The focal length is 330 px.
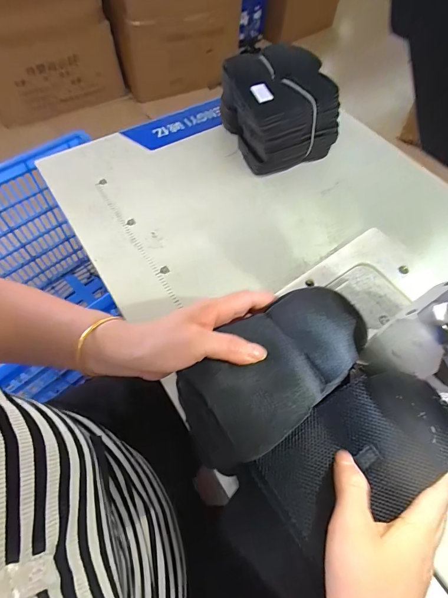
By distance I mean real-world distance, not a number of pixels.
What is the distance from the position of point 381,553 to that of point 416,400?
10.5 centimetres

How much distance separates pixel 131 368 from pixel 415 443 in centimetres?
22.6

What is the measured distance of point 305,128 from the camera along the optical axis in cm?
48.8

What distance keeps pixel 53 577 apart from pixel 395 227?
1.721 ft

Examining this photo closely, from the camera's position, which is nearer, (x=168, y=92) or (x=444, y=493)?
(x=444, y=493)

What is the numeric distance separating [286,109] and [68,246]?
0.79 meters

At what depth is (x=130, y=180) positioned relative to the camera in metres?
0.52

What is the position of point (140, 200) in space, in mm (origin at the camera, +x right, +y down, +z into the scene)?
(-122, -145, 486)

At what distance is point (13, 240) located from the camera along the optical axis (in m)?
0.87

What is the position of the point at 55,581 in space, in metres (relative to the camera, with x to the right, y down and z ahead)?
(-0.085, 0.141, 0.166)

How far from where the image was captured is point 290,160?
0.52m

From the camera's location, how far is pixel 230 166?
0.54 meters

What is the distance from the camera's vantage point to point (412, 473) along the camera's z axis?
24.4cm

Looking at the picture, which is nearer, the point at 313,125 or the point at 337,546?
the point at 337,546

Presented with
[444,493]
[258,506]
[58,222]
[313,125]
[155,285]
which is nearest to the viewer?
[444,493]

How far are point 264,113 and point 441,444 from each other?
446 mm

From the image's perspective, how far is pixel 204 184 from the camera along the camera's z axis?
51.5cm

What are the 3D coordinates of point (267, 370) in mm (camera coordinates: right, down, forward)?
(36, 59, 271)

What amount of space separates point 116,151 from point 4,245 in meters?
0.51

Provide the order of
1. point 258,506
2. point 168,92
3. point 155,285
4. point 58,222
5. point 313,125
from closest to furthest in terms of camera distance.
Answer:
point 258,506
point 155,285
point 313,125
point 58,222
point 168,92

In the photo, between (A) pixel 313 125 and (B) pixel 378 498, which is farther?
(A) pixel 313 125

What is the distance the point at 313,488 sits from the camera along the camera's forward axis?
0.25 meters

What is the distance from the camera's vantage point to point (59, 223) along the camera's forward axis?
942 millimetres
